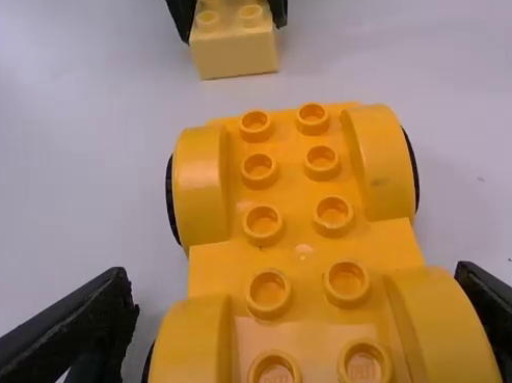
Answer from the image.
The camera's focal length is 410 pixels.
Q1. Shift needed to aim at the small yellow block at 233,35, excluding any forward motion? Report lengths in mm.
A1. 22 mm to the left, 41 mm up

Q2. By how much should the gripper move forward to bring its tips level with the small yellow block at 233,35? Report lengths in mm.
A2. 84 mm

